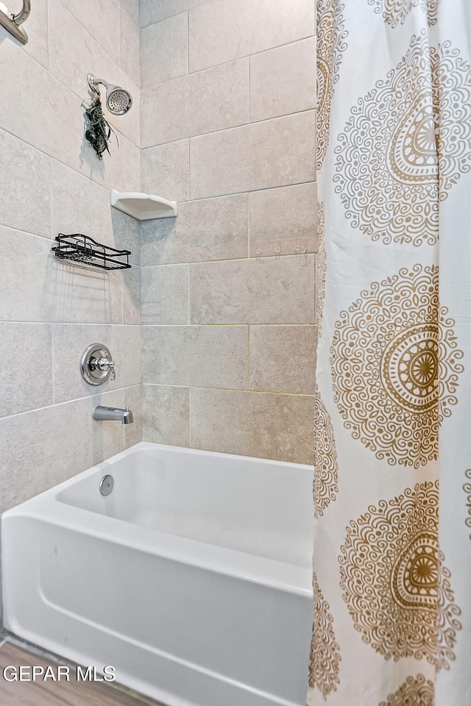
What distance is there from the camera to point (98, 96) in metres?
1.37

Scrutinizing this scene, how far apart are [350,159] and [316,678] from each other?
95cm

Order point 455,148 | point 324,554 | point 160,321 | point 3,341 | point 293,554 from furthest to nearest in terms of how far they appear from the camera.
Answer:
1. point 160,321
2. point 293,554
3. point 3,341
4. point 324,554
5. point 455,148

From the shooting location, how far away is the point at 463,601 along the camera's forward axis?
501 millimetres

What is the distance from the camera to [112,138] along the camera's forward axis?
149 centimetres

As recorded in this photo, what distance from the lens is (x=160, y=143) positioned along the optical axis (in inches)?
64.5

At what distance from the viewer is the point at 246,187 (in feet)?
4.85

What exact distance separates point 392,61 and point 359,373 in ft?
1.76

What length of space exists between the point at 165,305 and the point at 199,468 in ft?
2.58

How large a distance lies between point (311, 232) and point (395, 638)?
1.26 meters

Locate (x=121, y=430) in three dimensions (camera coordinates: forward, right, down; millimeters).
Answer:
(1607, -531, 360)

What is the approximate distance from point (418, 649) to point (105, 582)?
74cm

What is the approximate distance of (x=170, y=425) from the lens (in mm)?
1705

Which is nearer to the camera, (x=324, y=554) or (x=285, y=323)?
(x=324, y=554)

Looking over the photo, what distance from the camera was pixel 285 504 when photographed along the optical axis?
4.77 ft

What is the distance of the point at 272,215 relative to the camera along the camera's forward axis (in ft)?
4.75

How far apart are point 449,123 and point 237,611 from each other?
3.31 feet

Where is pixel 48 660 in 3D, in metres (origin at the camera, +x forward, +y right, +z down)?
(1.00, -0.54, 0.89)

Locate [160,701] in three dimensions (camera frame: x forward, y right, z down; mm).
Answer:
(869, -187, 875)

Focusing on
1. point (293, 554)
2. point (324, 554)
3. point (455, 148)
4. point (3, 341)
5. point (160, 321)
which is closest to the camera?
point (455, 148)

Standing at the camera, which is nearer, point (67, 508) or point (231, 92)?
point (67, 508)

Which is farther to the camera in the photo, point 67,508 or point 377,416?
point 67,508

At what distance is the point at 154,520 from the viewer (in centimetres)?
161
